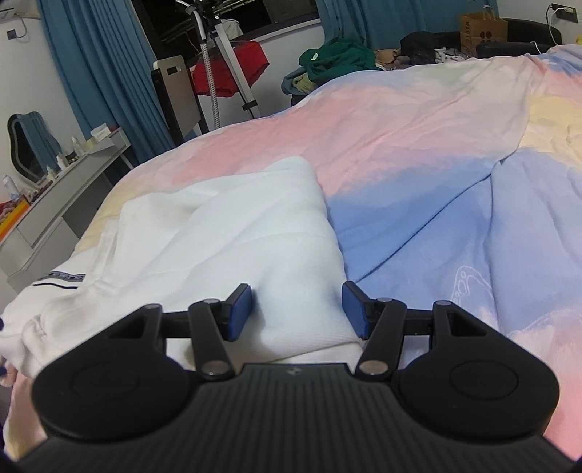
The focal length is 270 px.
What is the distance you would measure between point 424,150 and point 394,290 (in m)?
0.216

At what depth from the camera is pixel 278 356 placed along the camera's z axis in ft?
0.399

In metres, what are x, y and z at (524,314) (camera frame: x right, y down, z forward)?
(0.152, 0.056, 0.129)

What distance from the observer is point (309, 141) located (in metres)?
0.434

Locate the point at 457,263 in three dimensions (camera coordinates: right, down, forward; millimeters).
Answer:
(123, 25, 184)

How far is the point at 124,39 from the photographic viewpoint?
1307 millimetres

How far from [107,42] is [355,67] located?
72.21 inches

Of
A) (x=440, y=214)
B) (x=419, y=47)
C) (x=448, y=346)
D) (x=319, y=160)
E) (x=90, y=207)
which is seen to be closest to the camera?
(x=448, y=346)

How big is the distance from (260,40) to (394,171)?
1.719 metres

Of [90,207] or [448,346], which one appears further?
[90,207]

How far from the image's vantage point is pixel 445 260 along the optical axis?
190mm

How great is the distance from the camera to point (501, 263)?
164 millimetres

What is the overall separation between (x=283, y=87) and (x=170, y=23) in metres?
1.355

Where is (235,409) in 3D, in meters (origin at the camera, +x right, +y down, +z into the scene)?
(-0.013, 0.037, 0.046)

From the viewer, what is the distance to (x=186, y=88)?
1126mm

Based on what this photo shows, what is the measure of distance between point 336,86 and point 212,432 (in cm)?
62.7

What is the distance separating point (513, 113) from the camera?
0.329m

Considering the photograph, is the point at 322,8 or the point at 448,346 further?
the point at 322,8

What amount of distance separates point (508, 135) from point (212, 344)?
1.417 feet

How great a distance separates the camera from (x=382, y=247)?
222 millimetres

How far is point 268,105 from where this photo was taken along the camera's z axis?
1746 mm

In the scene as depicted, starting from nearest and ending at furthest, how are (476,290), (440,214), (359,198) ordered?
(476,290) < (440,214) < (359,198)

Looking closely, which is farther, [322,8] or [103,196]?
[103,196]
